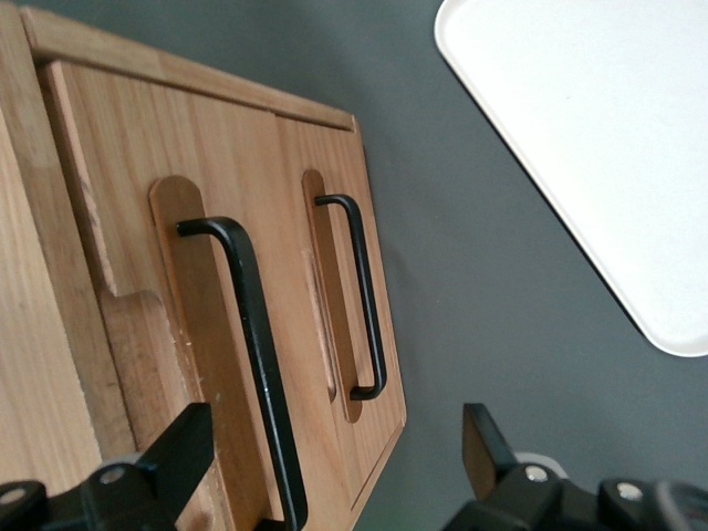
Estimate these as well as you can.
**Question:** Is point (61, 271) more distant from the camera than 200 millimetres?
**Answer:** no

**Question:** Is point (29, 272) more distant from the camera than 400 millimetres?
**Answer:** no

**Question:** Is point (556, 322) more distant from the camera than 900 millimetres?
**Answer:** no

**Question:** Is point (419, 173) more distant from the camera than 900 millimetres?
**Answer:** no

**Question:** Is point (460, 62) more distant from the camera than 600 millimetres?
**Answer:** no

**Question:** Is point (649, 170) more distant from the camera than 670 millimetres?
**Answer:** no

